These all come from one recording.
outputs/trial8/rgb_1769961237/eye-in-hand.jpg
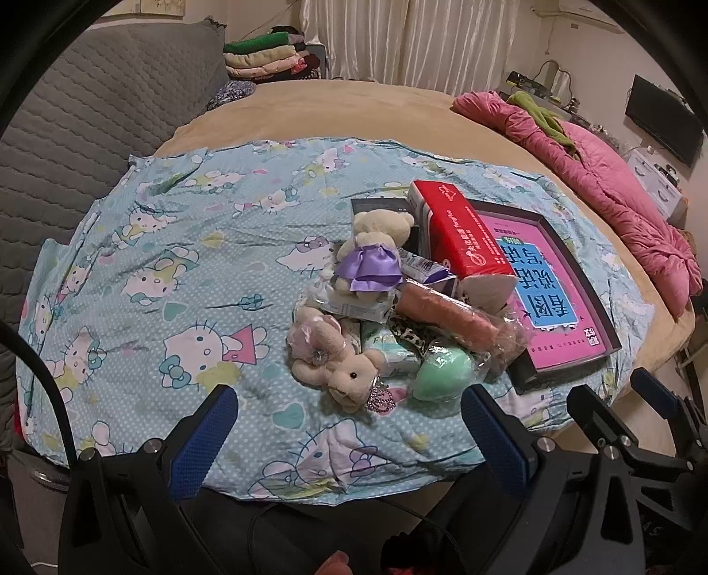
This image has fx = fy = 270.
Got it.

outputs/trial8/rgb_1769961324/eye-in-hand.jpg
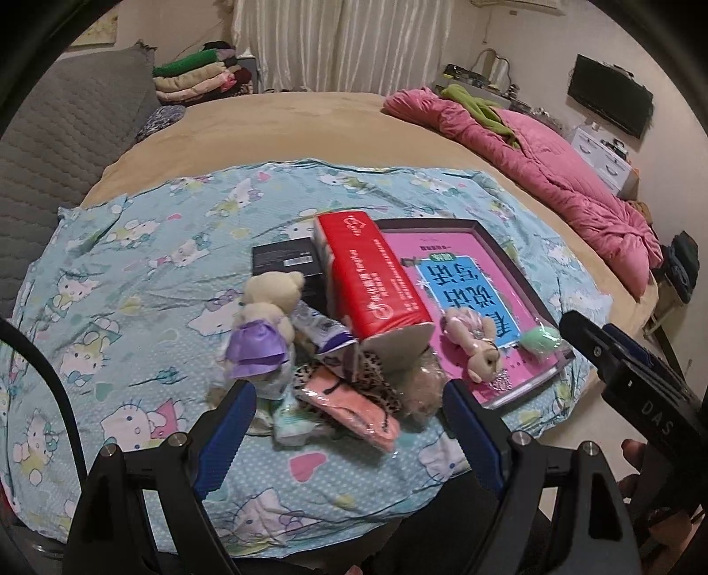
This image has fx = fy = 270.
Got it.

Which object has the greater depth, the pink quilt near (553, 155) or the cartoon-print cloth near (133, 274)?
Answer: the pink quilt
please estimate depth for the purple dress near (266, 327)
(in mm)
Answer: 212 mm
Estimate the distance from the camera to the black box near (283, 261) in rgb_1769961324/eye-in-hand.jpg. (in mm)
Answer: 289 mm
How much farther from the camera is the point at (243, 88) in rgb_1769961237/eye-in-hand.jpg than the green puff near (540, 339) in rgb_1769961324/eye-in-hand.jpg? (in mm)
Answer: 671 mm
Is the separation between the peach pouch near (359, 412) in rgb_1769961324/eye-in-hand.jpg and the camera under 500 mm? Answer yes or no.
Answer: yes
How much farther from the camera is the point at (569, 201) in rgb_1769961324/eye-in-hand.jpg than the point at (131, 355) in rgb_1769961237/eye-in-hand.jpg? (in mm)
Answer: 356 mm
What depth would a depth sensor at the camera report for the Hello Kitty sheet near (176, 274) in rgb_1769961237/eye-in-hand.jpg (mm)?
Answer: 308 mm
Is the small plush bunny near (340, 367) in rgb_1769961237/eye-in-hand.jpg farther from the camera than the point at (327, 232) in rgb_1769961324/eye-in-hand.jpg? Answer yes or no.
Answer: no
